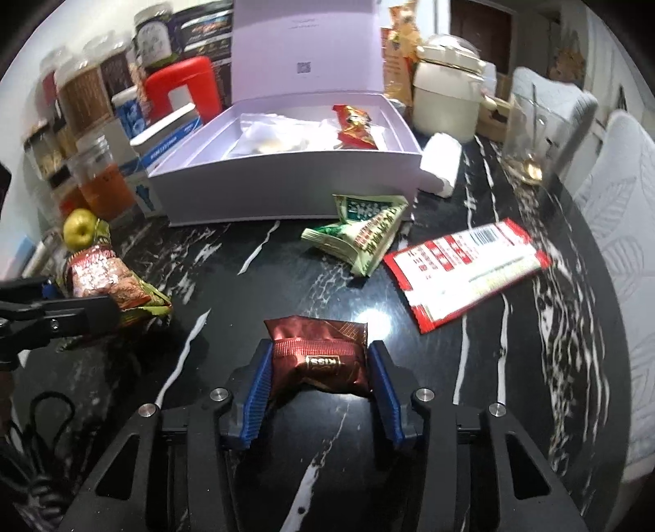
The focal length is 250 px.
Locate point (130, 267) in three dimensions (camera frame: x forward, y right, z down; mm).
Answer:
(183, -176, -11)

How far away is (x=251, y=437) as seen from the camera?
0.225 feet

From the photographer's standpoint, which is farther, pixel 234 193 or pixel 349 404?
pixel 234 193

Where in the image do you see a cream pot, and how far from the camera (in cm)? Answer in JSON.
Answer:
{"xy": [446, 94], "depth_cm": 22.3}

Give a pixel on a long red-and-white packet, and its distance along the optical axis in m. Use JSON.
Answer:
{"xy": [467, 269], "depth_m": 0.145}

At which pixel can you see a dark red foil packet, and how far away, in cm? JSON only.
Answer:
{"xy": [319, 348], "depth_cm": 11.4}

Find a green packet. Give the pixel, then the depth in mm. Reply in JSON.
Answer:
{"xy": [360, 237], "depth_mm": 152}

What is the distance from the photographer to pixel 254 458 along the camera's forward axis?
3.82 inches

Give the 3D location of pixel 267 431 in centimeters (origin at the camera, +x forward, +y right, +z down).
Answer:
(10.6, -2.7, 7.5)

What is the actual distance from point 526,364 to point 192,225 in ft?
0.928

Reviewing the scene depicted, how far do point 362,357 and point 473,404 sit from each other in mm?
68

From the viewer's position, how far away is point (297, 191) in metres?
0.177

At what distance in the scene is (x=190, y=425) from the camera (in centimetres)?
5.9

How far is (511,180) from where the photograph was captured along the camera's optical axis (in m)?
0.236

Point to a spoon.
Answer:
(534, 170)

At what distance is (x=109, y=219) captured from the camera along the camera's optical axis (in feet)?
0.697

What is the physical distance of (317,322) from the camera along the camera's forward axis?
125mm

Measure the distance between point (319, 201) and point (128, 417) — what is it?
0.203 metres

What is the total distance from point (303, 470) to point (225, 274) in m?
0.133

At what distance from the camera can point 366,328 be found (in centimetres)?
12.6

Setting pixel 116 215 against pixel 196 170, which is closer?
pixel 196 170

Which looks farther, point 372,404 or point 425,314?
point 425,314
